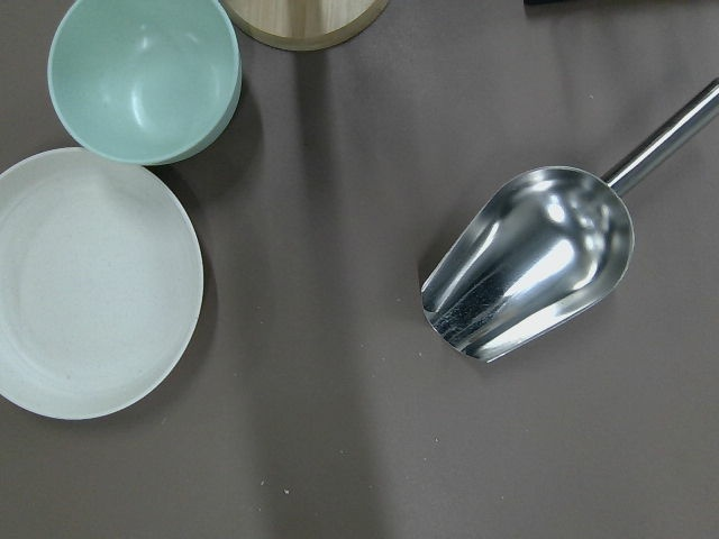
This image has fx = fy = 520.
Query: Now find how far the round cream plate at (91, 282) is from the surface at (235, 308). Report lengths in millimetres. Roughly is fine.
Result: 116
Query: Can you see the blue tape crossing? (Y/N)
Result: N
